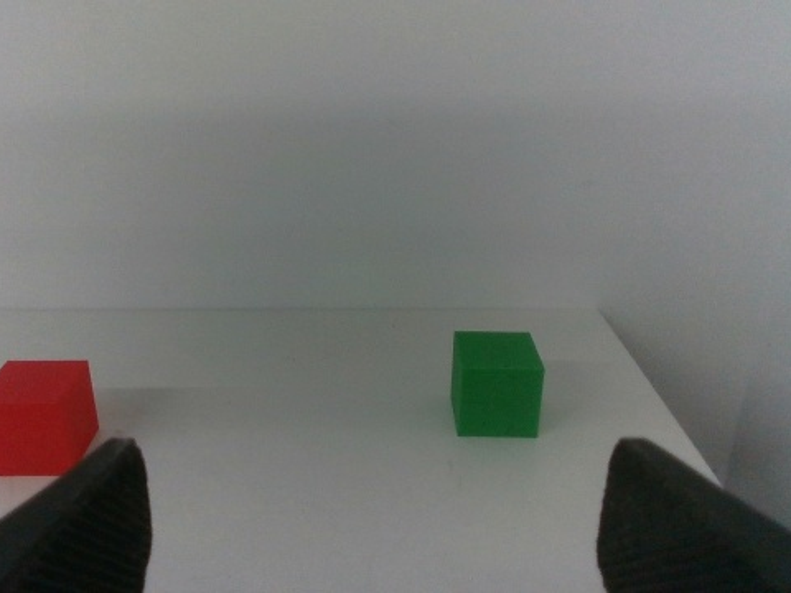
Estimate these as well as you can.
Operator: If a wiper moved leftward across the whole photo, which would it pass later, the green cube at [498, 371] or the red cube at [33, 410]?
Robot: the red cube
Operator: For the red cube at [33, 410] to switch to the other side of the gripper, must it move right or left in the camera's view?
Robot: right
Operator: In the camera view, is neither 'the gripper is right of the green cube at [498, 371]' nor 'the green cube at [498, 371] is left of the gripper' false?
Robot: no
